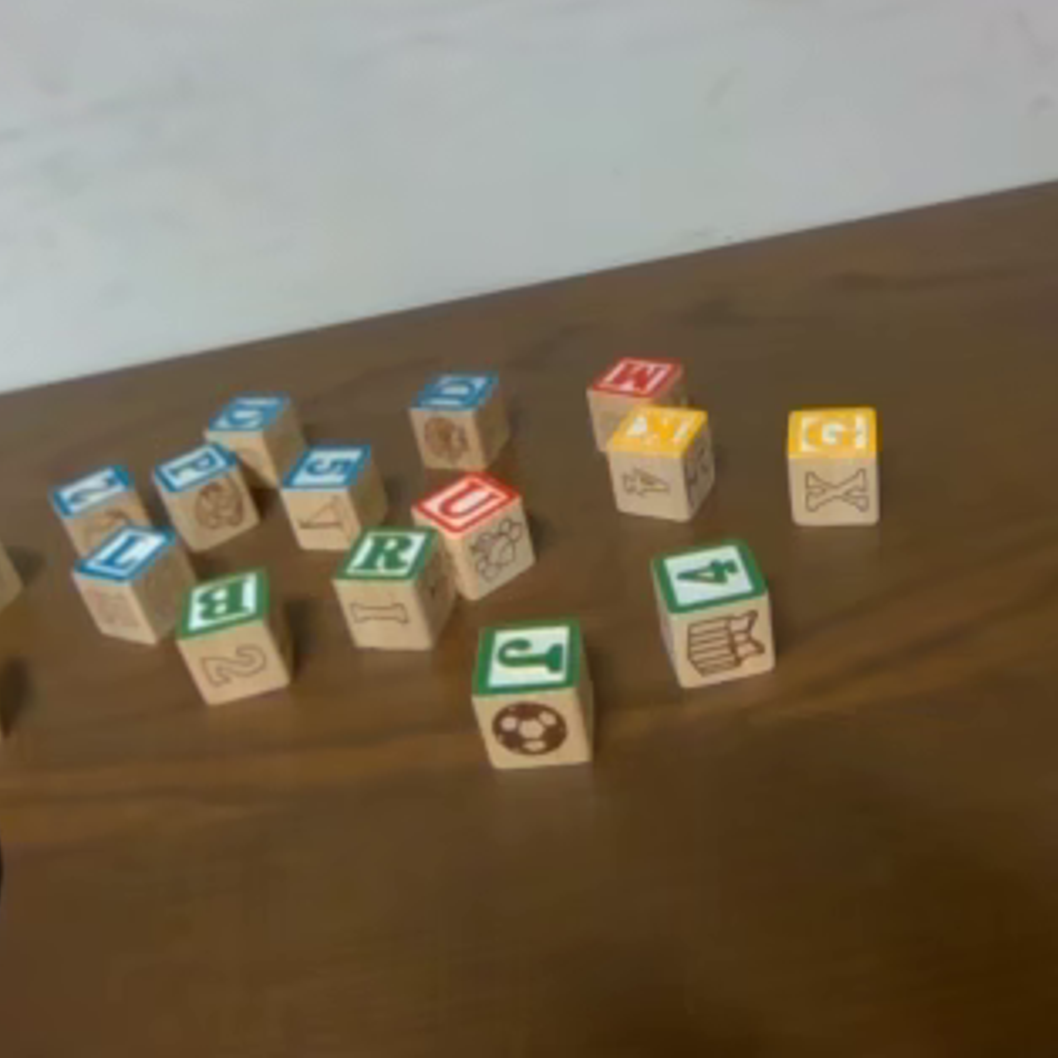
Q1. If the photo were rotated 90 degrees counterclockwise, would the pale block near (392, 584) appear above or below the yellow block near (827, 432)?
A1. Below

Q2. Starting your eye at the pale block near (392, 584) in the image and moving it to the yellow block near (827, 432), does your gaze move left or right?
A2. Right

